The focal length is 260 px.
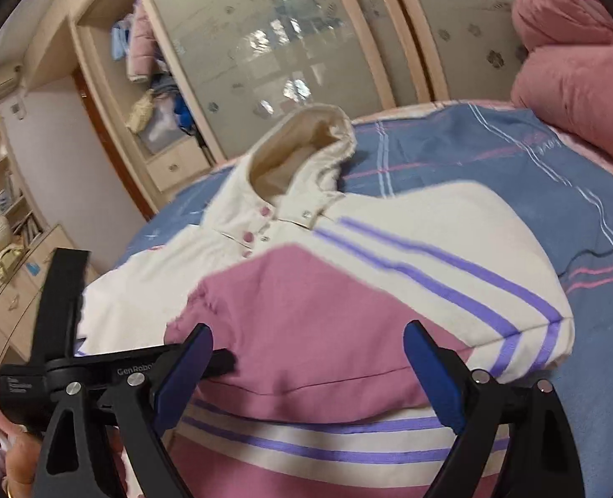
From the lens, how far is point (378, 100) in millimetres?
831

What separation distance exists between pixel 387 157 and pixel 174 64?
1029mm

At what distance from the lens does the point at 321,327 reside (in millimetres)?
172

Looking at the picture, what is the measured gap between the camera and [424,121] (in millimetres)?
620

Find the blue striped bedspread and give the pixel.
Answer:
[523,170]

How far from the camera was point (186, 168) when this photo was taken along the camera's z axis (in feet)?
4.03

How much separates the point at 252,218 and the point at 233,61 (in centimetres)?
85.1

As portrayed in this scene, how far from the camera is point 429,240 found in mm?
215

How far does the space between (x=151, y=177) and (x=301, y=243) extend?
142.4cm

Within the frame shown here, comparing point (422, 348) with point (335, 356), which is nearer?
point (422, 348)

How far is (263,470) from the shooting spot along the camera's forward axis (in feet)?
0.40

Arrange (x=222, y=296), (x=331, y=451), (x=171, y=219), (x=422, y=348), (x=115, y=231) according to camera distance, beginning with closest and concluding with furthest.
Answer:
(x=422, y=348) < (x=331, y=451) < (x=222, y=296) < (x=171, y=219) < (x=115, y=231)

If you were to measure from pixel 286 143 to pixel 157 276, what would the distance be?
0.33 metres

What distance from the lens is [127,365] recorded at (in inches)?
3.82

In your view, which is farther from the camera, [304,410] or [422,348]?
[304,410]

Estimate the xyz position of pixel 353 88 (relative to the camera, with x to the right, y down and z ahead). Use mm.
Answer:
(173, -605, 821)

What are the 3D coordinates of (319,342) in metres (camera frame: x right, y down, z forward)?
(0.008, 0.062, 0.162)

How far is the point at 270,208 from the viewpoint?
38.7 centimetres
